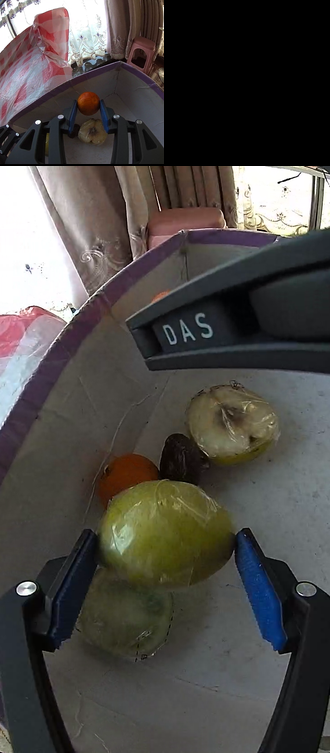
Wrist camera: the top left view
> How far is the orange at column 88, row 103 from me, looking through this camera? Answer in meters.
Somewhere near 0.107 meters.
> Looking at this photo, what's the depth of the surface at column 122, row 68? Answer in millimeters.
Roughly 132 millimeters from the viewpoint.
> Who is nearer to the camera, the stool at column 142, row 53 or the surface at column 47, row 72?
The surface at column 47, row 72, I think.
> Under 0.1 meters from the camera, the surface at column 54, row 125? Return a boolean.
true
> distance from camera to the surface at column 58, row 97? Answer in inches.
5.4 inches.
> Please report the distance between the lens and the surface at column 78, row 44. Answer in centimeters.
Approximately 88.0 centimeters.
